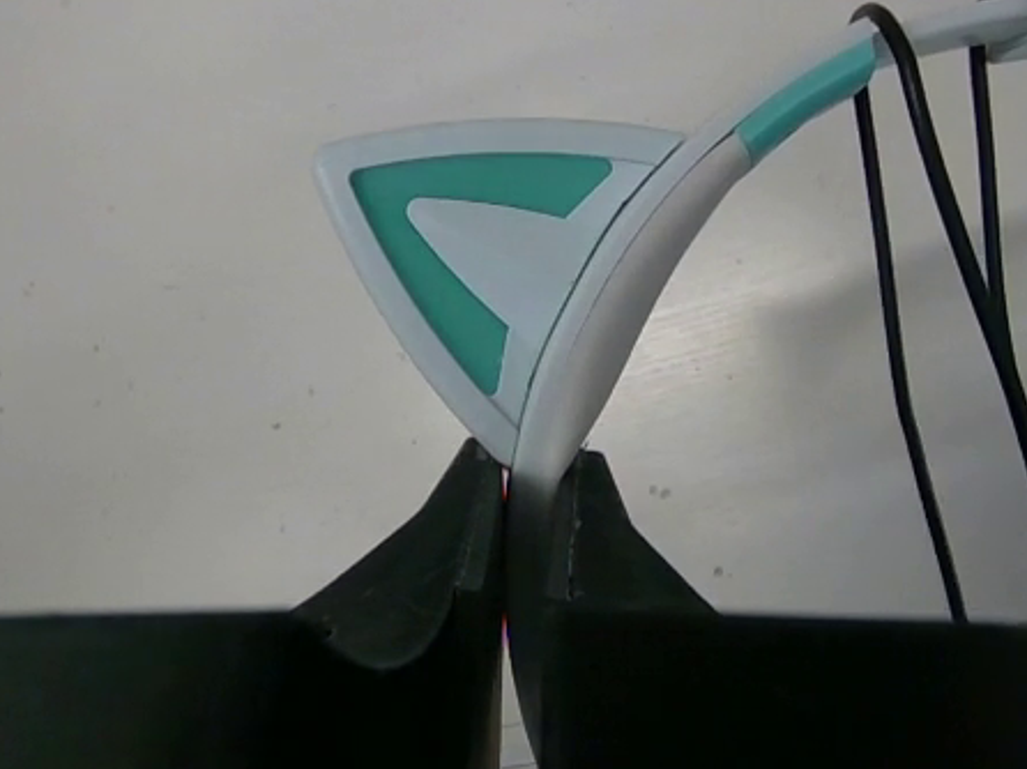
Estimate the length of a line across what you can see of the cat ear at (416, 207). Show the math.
Actual span ≈ 4.1 cm
Edges: (318, 155), (570, 289)
Span in pixels = √((570 - 318)² + (289 - 155)²) = 285 px
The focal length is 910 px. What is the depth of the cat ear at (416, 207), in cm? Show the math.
Distance = focal length · actual span / span in pixels = 910 · 4.1 / 285 = 13.1 cm
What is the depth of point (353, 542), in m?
0.424
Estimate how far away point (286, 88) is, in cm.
43.4
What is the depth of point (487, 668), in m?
0.079
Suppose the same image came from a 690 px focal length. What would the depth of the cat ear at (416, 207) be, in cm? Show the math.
Distance = focal length · actual span / span in pixels = 690 · 4.1 / 285 = 9.9 cm
